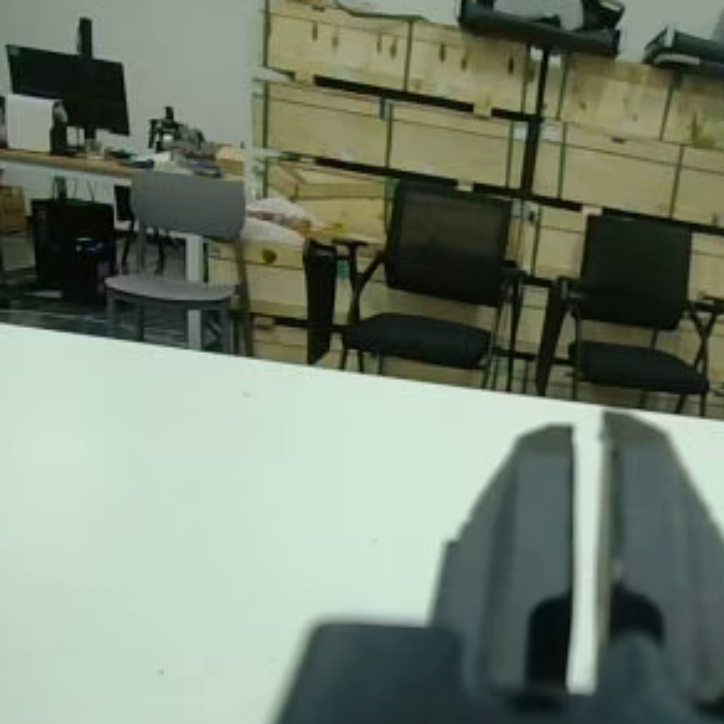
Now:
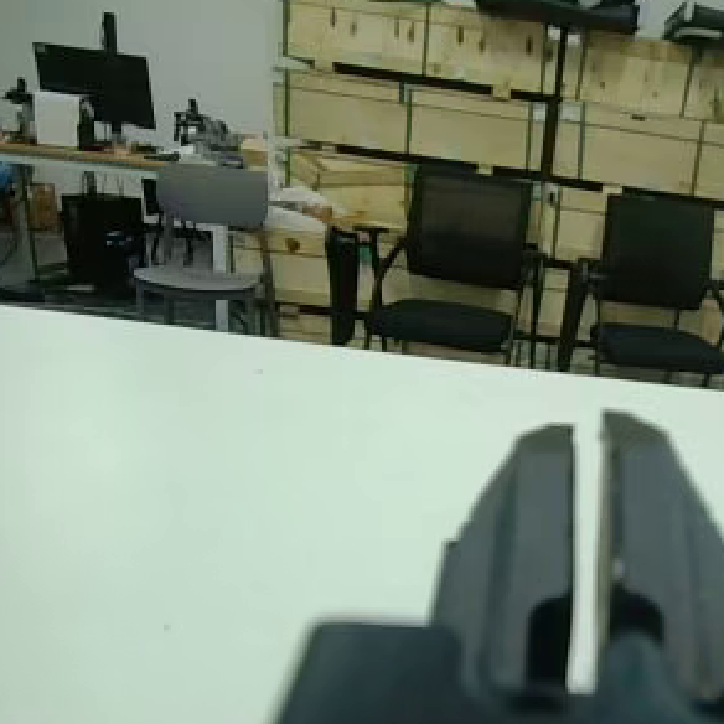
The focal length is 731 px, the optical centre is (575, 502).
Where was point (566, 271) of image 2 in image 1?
[545, 289]
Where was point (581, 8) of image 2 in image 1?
[563, 30]
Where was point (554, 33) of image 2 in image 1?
[535, 54]
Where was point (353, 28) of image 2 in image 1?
[334, 42]
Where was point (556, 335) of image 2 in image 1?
[535, 353]
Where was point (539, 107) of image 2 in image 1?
[520, 126]
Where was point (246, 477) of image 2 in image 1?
[236, 508]
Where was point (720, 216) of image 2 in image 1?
[697, 239]
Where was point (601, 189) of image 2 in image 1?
[580, 209]
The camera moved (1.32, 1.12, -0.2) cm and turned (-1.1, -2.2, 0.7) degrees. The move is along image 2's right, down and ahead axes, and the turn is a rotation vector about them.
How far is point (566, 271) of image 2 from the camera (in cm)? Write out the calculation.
In image 1: (545, 289)
Lens distortion: small
With the camera's turn undone = (545, 289) rotated by (1.1, 2.2, -0.7) degrees = (570, 274)
Parallax in x = 570 - 566 = 4 px, too small to triangulate
Depth by eye ≈ 277.5 cm
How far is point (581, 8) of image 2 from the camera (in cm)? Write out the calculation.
In image 1: (563, 30)
Lens distortion: small
With the camera's turn undone = (563, 30) rotated by (1.1, 2.2, -0.7) degrees = (585, 10)
Parallax in x = 585 - 581 = 4 px, too small to triangulate
Depth by eye ≈ 257.7 cm
